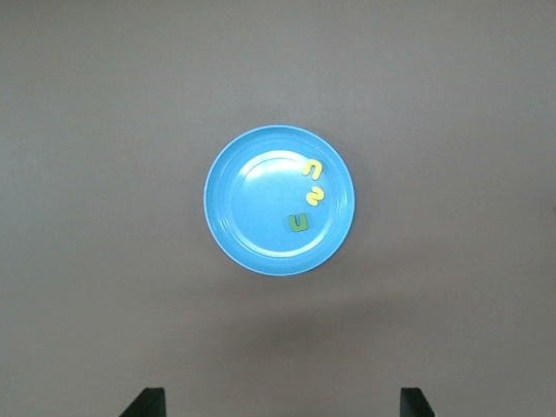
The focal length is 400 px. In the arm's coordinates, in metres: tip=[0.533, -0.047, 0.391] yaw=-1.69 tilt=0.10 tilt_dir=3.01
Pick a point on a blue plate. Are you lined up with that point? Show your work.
Blue plate: at (255, 201)
Where the gripper would land: (302, 237)
Gap right in the picture ≈ -0.062 m
Gap up in the picture ≈ 0.049 m
Picture right, in the arm's axes = (cos(yaw), sin(yaw)) = (cos(-1.69), sin(-1.69)) = (-0.119, -0.993)
Picture up, in the arm's axes = (-sin(yaw), cos(yaw)) = (0.993, -0.119)
Move = gap right * picture right + gap up * picture up = -0.062 * (-0.119, -0.993) + 0.049 * (0.993, -0.119) = (0.056, 0.056) m
New position = tip + move = (0.533, -0.047) + (0.056, 0.056) = (0.589, 0.009) m
Length of the move = sqrt(0.056^2 + 0.056^2) = 0.079 m
Lined up (within 0.02 m)? 0.079 >= 0.02, so no
